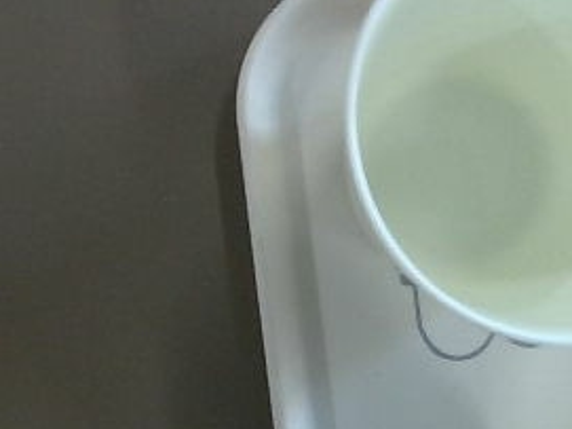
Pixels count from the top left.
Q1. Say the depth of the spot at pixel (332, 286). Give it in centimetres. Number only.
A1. 23.5

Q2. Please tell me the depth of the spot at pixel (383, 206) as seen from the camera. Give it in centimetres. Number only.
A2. 23.5

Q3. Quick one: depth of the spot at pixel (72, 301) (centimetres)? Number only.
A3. 23.4

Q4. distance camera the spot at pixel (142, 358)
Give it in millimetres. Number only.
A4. 233

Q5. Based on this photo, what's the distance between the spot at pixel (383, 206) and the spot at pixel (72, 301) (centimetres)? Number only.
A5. 7.6

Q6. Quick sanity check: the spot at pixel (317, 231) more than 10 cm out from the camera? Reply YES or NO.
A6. YES.

